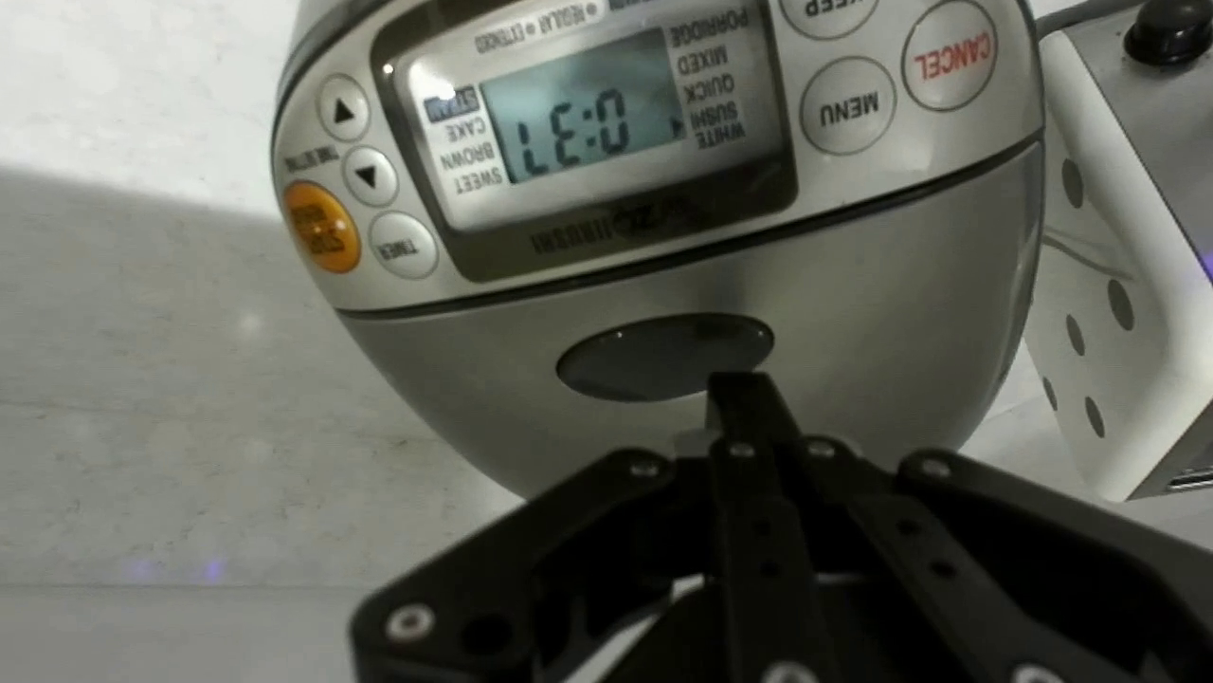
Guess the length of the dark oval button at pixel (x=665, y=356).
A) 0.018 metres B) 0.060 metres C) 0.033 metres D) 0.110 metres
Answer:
B) 0.060 metres
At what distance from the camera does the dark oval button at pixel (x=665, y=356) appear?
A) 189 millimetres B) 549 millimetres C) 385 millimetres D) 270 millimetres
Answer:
A) 189 millimetres
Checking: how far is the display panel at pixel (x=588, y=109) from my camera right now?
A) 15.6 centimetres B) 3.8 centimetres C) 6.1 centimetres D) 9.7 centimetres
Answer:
A) 15.6 centimetres
